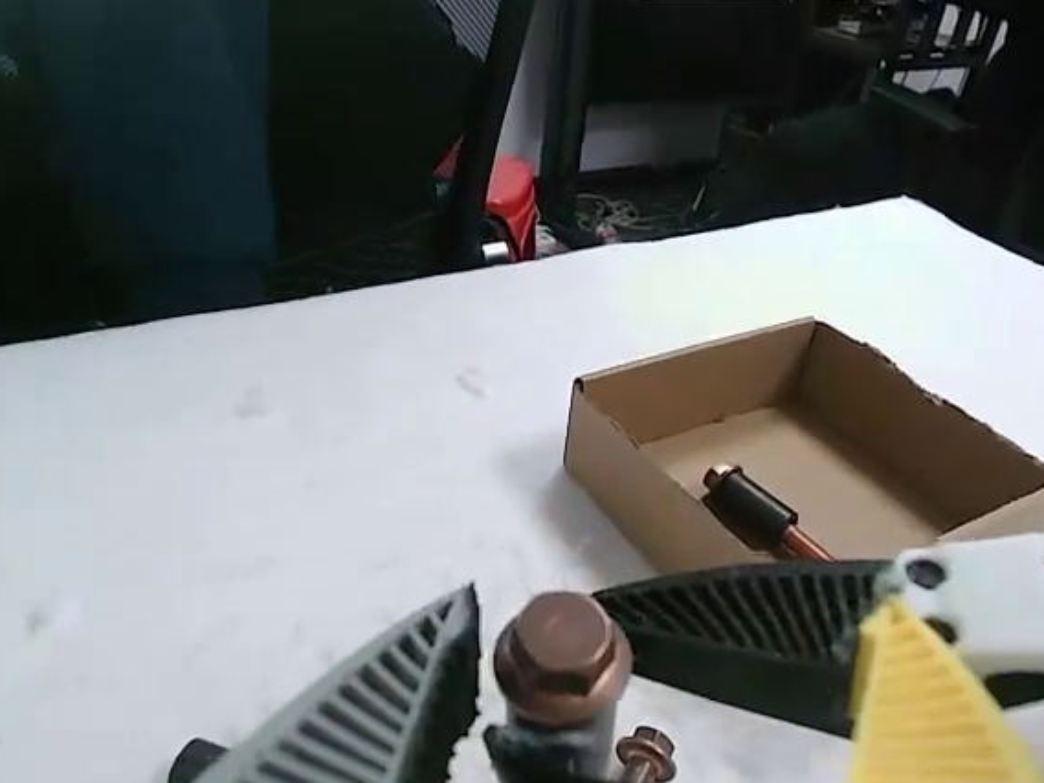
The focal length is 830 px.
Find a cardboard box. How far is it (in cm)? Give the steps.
Position in the image: (608, 439)
Endpoints: (565, 457), (988, 428)
Span in pixels = √((988 − 565)² + (457 − 428)²) = 424 px
Real span ≈ 18.7 cm
Depth = focal length × real span / span in pixels = 830 × 18.7 / 424 = 36.6 cm
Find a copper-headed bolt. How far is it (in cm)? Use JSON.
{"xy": [562, 650], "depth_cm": 12.3}
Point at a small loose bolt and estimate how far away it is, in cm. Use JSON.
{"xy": [644, 752], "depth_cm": 26.2}
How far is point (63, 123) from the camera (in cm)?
43.8
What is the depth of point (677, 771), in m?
0.274
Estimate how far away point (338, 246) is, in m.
0.705
